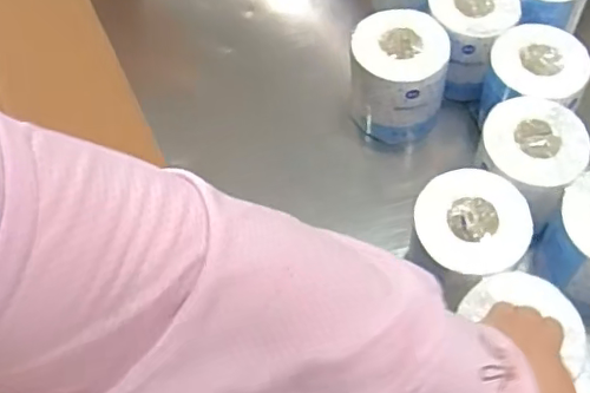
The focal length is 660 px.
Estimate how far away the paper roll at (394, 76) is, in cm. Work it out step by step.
Edge pixels: (399, 9), (399, 145)
Real size ≈ 15.0 cm
Apparent size = 145 - 9 = 136 px
Depth = focal length * real size / apparent size = 660 * 15.0 / 136 = 72.8 cm
